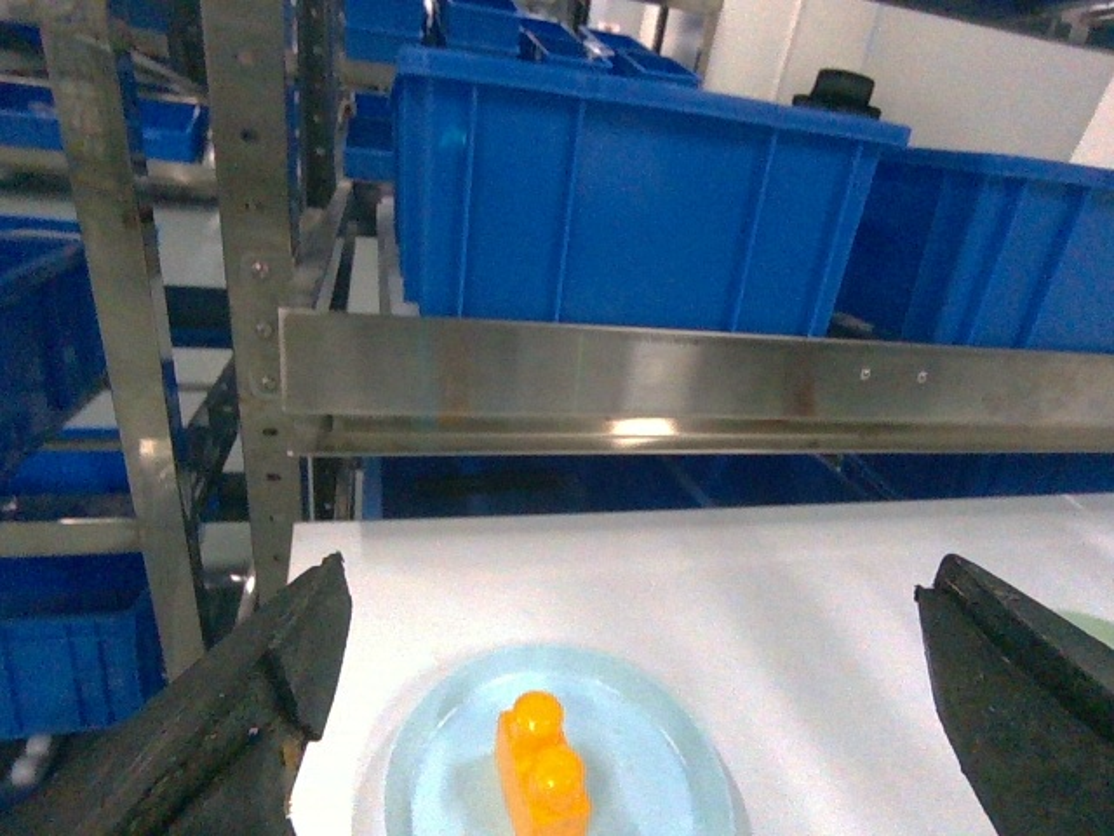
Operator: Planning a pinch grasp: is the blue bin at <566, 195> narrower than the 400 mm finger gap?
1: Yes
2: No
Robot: 1
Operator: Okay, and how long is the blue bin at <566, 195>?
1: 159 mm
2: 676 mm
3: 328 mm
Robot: 3
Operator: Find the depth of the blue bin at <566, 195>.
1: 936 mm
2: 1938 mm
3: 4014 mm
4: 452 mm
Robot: 4
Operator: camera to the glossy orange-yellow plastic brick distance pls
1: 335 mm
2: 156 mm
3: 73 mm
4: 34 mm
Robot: 1
